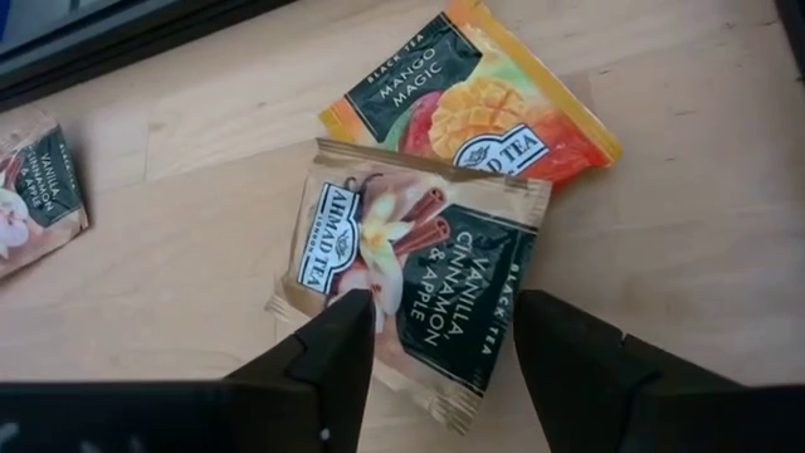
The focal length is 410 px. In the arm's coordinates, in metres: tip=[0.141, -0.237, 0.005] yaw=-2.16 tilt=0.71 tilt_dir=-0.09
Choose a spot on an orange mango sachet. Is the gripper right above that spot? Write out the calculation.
Orange mango sachet: at (484, 93)
Going straight down, the gripper lands at: (443, 298)
Offset right in the image ≈ 0.014 m
Offset up in the image ≈ 0.056 m
Image right, in the arm's axes = (cos(yaw), sin(yaw)) = (cos(-2.16), sin(-2.16)) = (-0.556, -0.831)
Image up, in the arm's axes = (-sin(yaw), cos(yaw)) = (0.831, -0.556)
Move = offset right × image right + offset up × image up = 0.014 × (-0.556, -0.831) + 0.056 × (0.831, -0.556) = (0.039, -0.043) m
Target = tip + move = (0.141, -0.237) + (0.039, -0.043) = (0.180, -0.280) m
Distance to move = √(0.039² + (-0.043)²) = 0.058 m
Lined up (within 0.02 m)? 0.058 ≥ 0.02, so no
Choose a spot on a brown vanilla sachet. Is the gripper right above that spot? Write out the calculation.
Brown vanilla sachet: at (415, 272)
Going straight down, the gripper lands at: (443, 298)
Offset right in the image ≈ -0.005 m
Offset up in the image ≈ 0.005 m
Image right, in the arm's axes = (cos(yaw), sin(yaw)) = (cos(-2.16), sin(-2.16)) = (-0.556, -0.831)
Image up, in the arm's axes = (-sin(yaw), cos(yaw)) = (0.831, -0.556)
Move = offset right × image right + offset up × image up = -0.005 × (-0.556, -0.831) + 0.005 × (0.831, -0.556) = (0.007, 0.001) m
Target = tip + move = (0.141, -0.237) + (0.007, 0.001) = (0.148, -0.236) m
Distance to move = √(0.007² + 0.001²) = 0.007 m
Lined up (within 0.02 m)? 0.007 < 0.02, so yes
